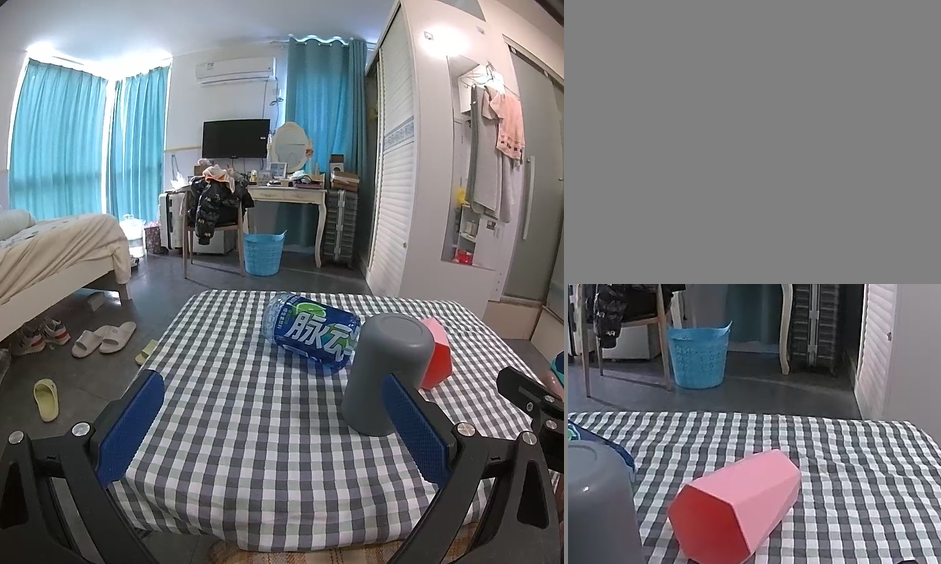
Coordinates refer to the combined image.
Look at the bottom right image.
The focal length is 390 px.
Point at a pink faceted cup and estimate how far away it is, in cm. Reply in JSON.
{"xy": [736, 513], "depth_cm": 23.0}
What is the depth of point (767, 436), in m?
0.436
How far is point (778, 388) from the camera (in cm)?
212.1
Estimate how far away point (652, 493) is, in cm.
34.4
